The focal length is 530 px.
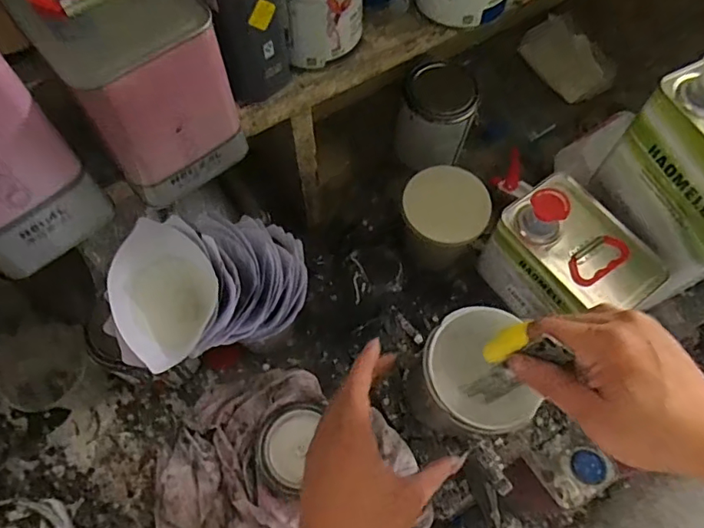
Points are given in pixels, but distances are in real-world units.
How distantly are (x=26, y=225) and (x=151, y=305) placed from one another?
0.494 ft

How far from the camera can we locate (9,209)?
0.386 m

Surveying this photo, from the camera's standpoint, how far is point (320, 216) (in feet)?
2.433

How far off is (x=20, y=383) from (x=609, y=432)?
0.632m

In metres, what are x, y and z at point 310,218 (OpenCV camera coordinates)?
(-0.058, -0.064, 0.739)

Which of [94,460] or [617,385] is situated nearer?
[617,385]

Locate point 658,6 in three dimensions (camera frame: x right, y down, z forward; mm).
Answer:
(559, -470, 977)

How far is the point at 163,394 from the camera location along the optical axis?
2.252ft

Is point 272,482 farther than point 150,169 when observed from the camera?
Yes

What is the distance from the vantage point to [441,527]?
121.8cm

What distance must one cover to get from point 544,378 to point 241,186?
0.499 m

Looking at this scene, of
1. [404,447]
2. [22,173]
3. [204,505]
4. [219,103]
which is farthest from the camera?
[404,447]

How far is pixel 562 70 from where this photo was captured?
0.864m

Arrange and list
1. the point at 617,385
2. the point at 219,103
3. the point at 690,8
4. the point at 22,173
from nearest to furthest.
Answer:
the point at 617,385
the point at 22,173
the point at 219,103
the point at 690,8

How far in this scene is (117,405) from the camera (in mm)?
678

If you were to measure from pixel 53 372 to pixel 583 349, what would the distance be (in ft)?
2.036

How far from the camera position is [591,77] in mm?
856

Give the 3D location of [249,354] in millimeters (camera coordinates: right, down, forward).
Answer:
(-134, 118, 695)

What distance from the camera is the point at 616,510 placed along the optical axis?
1.255 m

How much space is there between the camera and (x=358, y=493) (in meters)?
0.382

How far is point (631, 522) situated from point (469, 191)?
1.026 meters

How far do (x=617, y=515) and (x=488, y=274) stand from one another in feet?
2.908

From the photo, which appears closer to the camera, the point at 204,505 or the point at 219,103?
the point at 219,103
